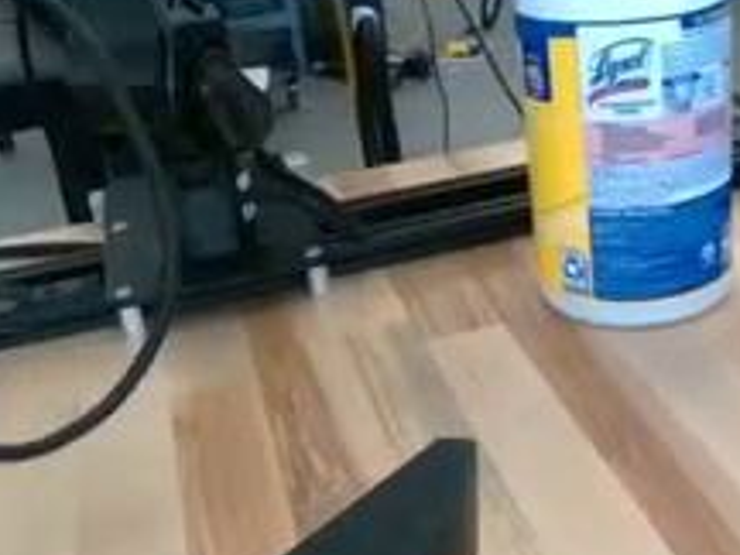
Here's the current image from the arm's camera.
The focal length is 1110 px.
Q1. Please identify which of the spot at pixel <676, 543> and the spot at pixel <625, 59> is nearest the camera.
A1. spot at pixel <676, 543>

Q2. Judging from the image, how far is the spot at pixel <210, 265> from the spot at pixel <248, 536> (centimetres)? Number only.
A2. 23.5

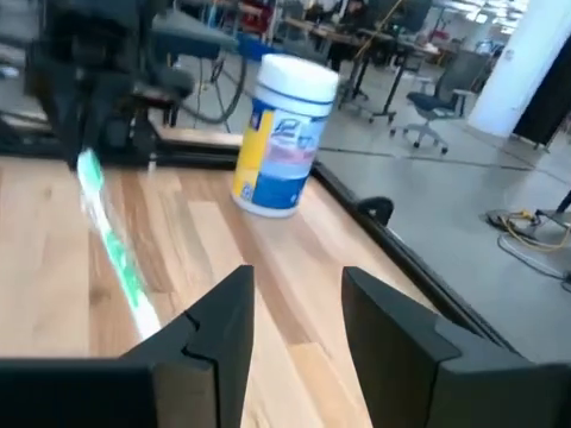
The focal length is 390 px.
Q3. Please identify which of the spot at pixel <531, 219> and the spot at pixel <288, 219> is nearest the camera.
A3. spot at pixel <288, 219>

Q4. Judging from the image, how far is the spot at pixel <288, 219> from the spot at pixel <112, 19> (centimetres)? Number only.
A4. 37.8

